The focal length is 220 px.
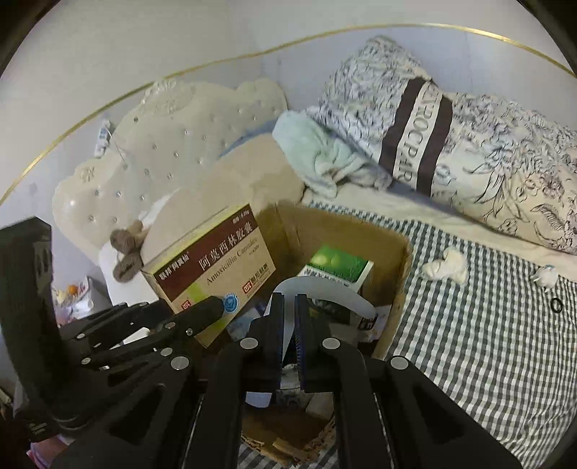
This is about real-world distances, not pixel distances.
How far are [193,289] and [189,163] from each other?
1.094 m

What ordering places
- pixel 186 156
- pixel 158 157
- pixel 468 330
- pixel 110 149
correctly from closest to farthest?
pixel 468 330
pixel 110 149
pixel 158 157
pixel 186 156

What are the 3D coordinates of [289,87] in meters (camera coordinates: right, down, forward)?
(0.006, -1.105, 1.312)

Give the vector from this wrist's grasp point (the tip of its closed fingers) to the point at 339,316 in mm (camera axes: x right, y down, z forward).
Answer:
(72, 72, 178)

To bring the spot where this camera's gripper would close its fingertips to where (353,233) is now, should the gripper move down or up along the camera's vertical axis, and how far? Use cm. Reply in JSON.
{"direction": "up", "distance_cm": 4.8}

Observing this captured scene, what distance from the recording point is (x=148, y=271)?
12.5cm

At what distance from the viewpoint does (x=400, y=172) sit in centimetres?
44.0

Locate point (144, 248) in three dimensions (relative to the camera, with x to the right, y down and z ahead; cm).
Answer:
(-40.6, 1.8, 53.3)

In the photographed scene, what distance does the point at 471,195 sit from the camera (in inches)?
13.53

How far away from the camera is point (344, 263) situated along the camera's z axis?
318mm

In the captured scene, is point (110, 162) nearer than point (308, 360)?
No

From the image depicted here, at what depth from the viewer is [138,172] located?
846 mm

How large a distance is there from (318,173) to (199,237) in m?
0.472

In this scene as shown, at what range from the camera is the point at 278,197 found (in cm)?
54.7

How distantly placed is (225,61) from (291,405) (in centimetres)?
167.0

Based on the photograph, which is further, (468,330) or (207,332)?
(468,330)

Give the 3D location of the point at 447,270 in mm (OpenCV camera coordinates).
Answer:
(272, 49, 309)

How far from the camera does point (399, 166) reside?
1.422 ft

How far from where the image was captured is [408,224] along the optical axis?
16.74 inches

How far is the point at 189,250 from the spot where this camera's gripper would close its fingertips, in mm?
76

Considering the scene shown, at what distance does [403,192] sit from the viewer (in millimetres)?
552

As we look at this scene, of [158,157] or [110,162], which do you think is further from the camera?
[158,157]

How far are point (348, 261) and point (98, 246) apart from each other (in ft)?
3.553

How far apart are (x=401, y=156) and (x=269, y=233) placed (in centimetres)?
33.1

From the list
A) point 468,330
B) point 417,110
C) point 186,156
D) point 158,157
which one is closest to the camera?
point 468,330

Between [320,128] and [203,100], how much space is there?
84.3 cm

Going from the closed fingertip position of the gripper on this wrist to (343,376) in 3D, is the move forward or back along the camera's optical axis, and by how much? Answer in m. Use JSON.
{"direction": "back", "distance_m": 0.070}
